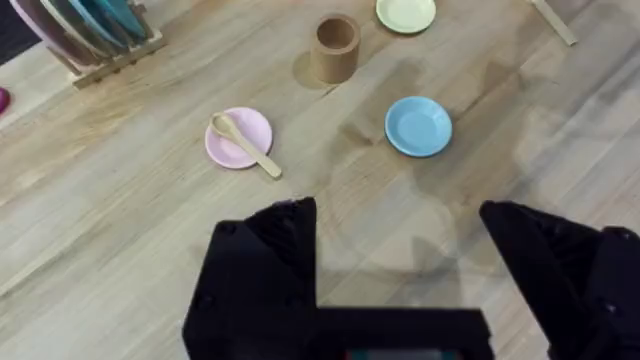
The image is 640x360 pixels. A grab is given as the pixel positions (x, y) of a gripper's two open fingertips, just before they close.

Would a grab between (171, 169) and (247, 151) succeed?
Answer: No

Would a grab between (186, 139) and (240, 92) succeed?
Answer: No

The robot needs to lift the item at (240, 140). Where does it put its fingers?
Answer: [[204, 156], [278, 139]]

